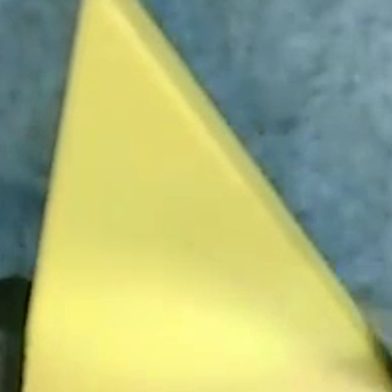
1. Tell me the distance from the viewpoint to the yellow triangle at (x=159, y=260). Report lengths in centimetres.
10 centimetres or so.
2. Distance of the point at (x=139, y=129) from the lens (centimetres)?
9 centimetres or so.
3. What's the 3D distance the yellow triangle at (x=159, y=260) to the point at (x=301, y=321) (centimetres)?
Close to 2 centimetres.
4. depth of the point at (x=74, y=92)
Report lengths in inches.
Roughly 4 inches.
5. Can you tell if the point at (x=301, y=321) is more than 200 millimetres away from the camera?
no
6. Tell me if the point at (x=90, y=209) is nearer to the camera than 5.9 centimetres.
no
